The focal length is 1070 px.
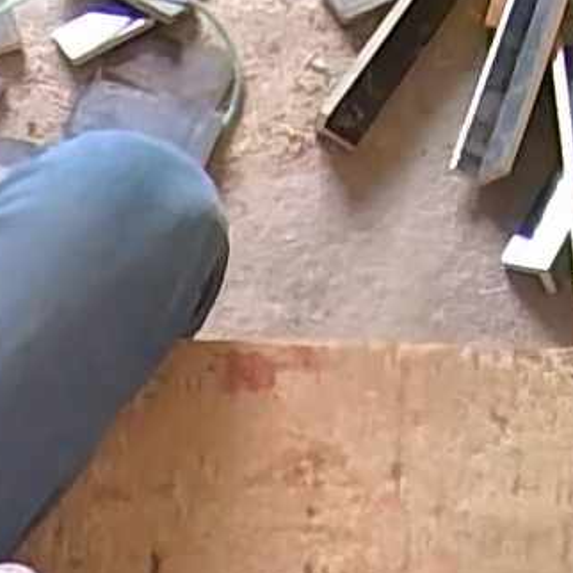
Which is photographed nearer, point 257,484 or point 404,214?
point 257,484

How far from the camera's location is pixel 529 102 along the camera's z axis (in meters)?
1.412

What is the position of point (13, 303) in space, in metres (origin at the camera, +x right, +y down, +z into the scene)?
(-0.120, 0.007, 0.465)

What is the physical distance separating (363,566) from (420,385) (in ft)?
0.320

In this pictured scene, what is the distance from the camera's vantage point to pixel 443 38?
56.64 inches

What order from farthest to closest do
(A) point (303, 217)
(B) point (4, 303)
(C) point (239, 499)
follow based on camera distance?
(A) point (303, 217) > (C) point (239, 499) > (B) point (4, 303)

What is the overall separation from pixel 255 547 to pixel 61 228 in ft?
0.580

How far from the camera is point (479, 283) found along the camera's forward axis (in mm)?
1331

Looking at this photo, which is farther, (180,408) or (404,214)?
(404,214)

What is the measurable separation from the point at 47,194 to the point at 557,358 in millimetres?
271

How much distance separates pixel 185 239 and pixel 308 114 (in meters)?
0.897

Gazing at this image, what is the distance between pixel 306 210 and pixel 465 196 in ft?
0.660

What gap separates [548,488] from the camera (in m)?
0.528

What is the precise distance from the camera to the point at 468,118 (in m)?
1.385

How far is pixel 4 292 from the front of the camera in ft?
1.535

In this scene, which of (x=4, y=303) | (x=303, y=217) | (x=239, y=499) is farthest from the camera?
(x=303, y=217)

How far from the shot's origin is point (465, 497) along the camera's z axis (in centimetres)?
52.4

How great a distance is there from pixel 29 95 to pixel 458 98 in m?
0.553

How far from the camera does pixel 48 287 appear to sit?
1.567ft

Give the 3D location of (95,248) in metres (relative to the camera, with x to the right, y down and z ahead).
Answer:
(-0.091, -0.018, 0.503)

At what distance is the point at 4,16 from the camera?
1378mm

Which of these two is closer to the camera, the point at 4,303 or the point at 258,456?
the point at 4,303

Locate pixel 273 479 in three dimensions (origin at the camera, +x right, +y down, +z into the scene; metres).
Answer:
(-0.007, 0.094, 0.520)
